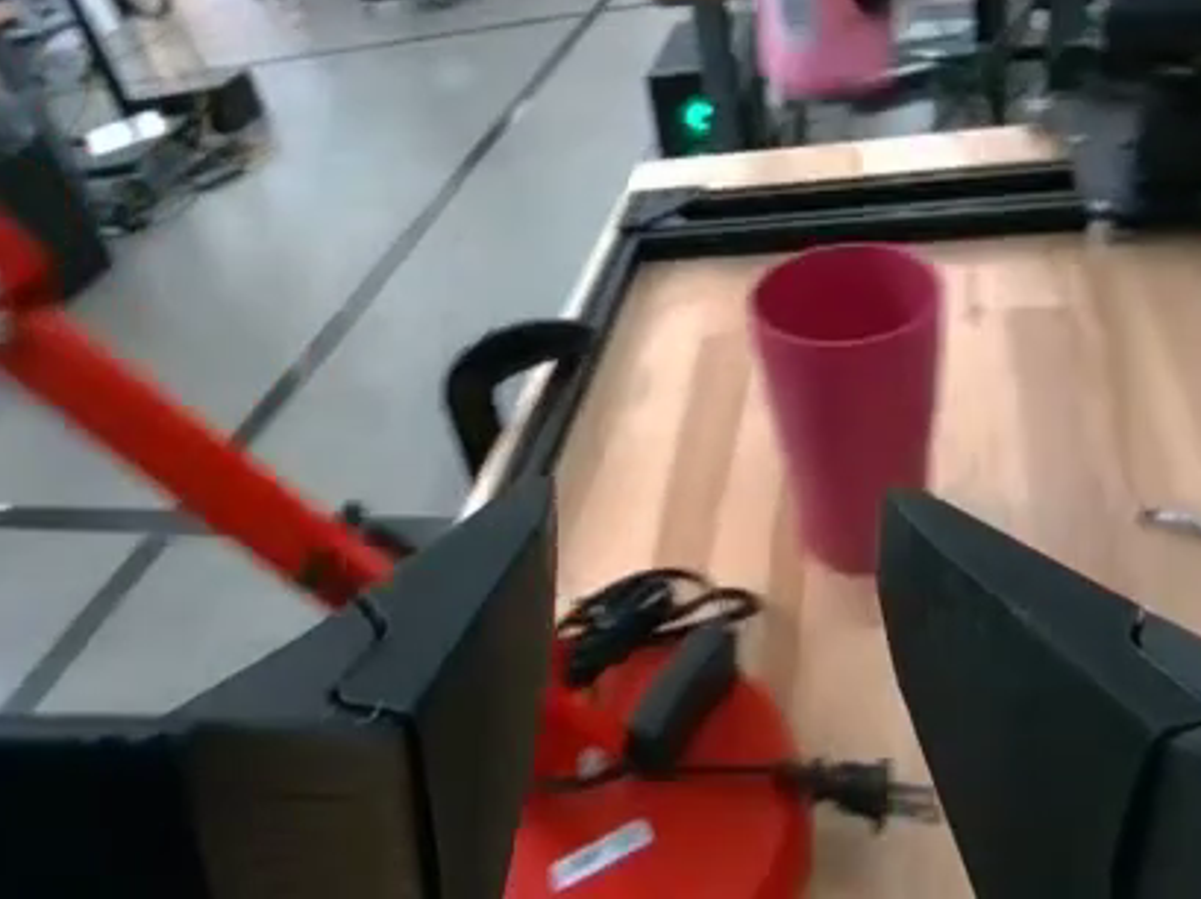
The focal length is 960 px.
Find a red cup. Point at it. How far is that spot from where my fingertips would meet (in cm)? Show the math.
Where the fingertips would meet: pixel (723, 545), depth ≈ 11.0 cm
Red cup: pixel (847, 301), depth ≈ 41.0 cm
Forward = object depth - fingertip depth = 41.0 - 11.0 = 30.0 cm
Right of the fingertips ≈ 8.1 cm
Down from the fingertips ≈ -5.2 cm
Straight-line distance = sqrt(forward^2 + right^2 + down^2) = sqrt(30.0^2 + 8.1^2 + (-5.2)^2) = 31.5 cm
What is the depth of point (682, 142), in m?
2.122
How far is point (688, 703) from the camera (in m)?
0.323
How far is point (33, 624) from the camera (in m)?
1.811
